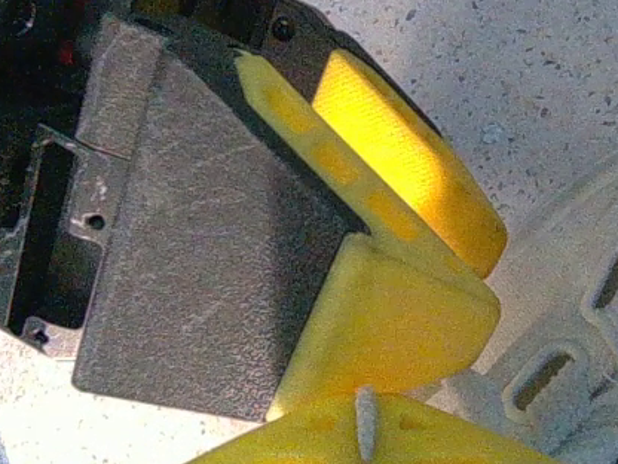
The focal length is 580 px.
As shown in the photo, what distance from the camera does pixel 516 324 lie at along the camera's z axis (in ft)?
0.479

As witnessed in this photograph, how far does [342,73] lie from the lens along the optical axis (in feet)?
0.455

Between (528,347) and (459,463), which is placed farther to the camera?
(528,347)

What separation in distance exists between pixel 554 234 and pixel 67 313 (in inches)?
4.65

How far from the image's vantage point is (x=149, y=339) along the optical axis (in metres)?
0.093

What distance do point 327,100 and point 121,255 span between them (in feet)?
0.232

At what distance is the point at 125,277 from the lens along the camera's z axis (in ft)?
0.298

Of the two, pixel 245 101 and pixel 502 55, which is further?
pixel 502 55

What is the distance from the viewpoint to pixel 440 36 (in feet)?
0.740

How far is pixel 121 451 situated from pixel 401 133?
0.215 m

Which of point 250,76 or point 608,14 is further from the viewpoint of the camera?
point 608,14

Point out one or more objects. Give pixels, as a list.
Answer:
- lace (364,406)

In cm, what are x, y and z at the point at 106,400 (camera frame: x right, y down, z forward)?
(-9.5, 8.0, 28.8)

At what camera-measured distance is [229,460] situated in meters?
0.072

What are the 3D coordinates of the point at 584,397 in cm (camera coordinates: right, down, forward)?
(5.9, 3.5, 12.0)

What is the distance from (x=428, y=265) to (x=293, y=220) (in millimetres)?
22

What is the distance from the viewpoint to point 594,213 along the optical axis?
0.145 meters

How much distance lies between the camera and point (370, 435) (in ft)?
0.248
